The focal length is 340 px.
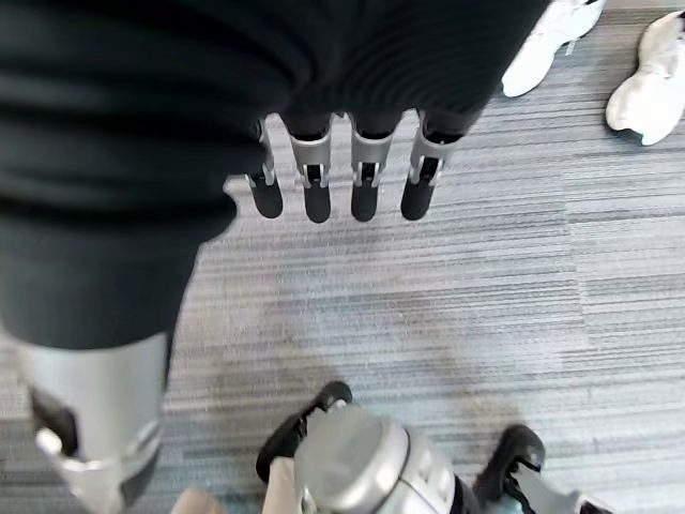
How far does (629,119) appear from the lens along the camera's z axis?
0.524 meters

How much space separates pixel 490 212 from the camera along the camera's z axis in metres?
0.554

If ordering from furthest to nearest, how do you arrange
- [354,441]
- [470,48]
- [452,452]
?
1. [452,452]
2. [354,441]
3. [470,48]

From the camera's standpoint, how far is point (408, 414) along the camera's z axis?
1.738 feet

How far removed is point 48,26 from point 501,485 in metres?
0.623

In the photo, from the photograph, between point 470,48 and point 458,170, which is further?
point 458,170

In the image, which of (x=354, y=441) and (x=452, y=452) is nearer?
(x=354, y=441)

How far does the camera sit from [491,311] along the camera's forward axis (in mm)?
540

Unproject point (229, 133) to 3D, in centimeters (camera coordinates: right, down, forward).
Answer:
(-1.8, -2.5, 6.1)

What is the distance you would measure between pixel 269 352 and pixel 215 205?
0.511 meters

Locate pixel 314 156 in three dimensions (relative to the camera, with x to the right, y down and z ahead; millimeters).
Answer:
(-5, -49, 144)

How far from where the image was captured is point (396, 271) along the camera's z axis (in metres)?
0.553

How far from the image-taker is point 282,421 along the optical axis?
53.7cm

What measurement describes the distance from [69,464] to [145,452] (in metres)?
0.019

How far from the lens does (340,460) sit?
0.216 meters

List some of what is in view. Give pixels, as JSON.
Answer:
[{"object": "floor", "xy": [450, 300]}]

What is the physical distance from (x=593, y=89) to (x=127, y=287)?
0.762 metres

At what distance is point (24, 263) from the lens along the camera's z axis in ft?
0.197
